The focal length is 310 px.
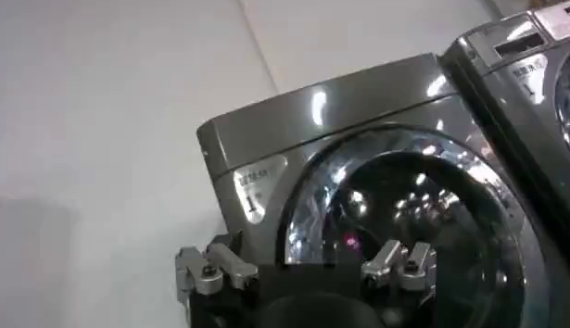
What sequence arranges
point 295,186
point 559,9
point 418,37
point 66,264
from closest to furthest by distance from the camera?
point 295,186 < point 559,9 < point 66,264 < point 418,37

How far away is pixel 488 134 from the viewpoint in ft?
2.718

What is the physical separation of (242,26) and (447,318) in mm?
1766

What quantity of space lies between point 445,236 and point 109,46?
1858 mm

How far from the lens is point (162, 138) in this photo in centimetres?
155.4

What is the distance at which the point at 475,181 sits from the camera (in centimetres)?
68.8

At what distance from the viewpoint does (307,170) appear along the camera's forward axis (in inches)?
25.98

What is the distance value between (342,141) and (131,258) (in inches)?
45.57

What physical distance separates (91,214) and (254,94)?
3.253 feet

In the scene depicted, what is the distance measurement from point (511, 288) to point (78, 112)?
1856 mm

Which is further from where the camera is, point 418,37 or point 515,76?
point 418,37

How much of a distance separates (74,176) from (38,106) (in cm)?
43.6

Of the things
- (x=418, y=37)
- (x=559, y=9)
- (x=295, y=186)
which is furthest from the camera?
(x=418, y=37)

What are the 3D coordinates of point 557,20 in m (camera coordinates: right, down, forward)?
(0.770, -0.405, 0.854)

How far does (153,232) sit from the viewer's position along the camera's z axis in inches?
55.10

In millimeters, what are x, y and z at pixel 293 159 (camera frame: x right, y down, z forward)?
(19, -9, 669)

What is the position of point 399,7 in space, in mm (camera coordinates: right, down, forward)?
(764, -1045, 2031)

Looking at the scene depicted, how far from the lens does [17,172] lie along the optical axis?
1.432 meters

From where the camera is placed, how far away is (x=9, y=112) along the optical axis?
1.519 meters

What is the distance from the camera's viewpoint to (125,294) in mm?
1305

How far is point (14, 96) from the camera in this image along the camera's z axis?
1547mm

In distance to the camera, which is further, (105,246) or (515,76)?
(105,246)

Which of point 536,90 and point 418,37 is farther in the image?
point 418,37
